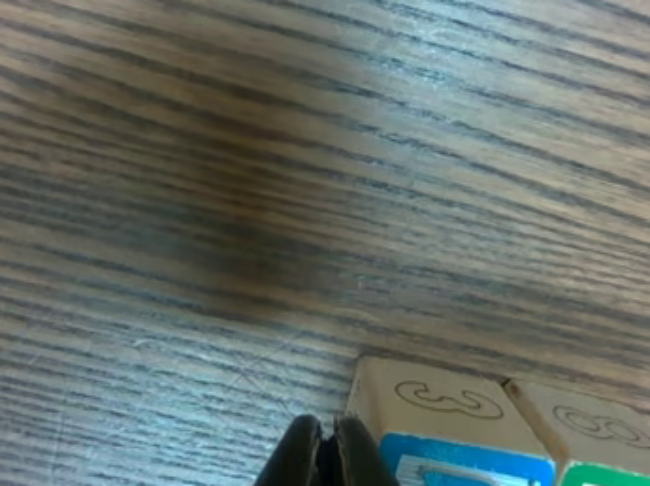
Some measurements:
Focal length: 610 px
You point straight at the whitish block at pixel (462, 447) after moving 0.9 inches to the right and 0.0 inches up.
